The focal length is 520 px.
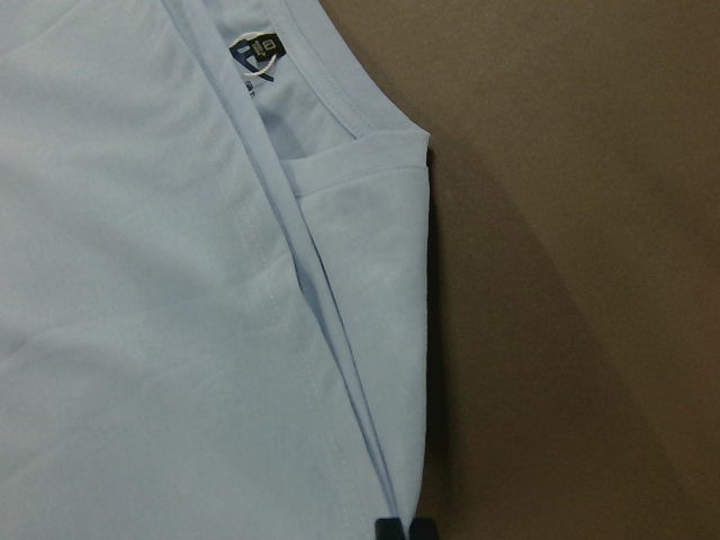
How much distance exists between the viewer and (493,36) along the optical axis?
22.7 cm

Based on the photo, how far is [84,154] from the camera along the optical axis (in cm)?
28.9

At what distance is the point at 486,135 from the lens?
0.727ft

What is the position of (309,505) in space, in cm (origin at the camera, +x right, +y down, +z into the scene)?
(-2.1, 9.5, 20.9)

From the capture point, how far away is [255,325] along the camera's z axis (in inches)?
9.54

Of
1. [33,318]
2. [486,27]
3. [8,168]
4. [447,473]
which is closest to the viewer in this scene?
[447,473]

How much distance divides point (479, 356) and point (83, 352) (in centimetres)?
19.7

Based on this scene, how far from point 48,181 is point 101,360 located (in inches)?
4.36

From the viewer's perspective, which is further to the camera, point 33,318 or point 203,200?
point 33,318

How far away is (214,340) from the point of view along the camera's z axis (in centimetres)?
25.1

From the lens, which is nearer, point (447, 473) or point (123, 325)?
point (447, 473)

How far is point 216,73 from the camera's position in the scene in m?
0.270

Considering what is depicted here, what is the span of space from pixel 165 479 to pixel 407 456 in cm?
13.7

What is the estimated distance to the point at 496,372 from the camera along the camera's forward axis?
0.676 feet

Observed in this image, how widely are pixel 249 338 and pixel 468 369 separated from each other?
0.334ft

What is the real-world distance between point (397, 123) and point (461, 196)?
46 mm

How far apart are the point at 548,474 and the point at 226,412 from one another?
14.3cm

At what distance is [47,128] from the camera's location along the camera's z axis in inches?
11.85

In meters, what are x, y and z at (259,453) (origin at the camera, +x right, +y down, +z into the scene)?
(-0.045, 0.082, 0.230)

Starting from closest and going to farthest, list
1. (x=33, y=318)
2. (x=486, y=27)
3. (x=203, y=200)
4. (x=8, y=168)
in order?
(x=486, y=27), (x=203, y=200), (x=33, y=318), (x=8, y=168)

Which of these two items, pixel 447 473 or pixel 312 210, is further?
pixel 312 210

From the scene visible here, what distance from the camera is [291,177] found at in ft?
0.797

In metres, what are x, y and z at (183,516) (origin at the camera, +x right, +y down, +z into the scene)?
(-0.083, 0.117, 0.244)
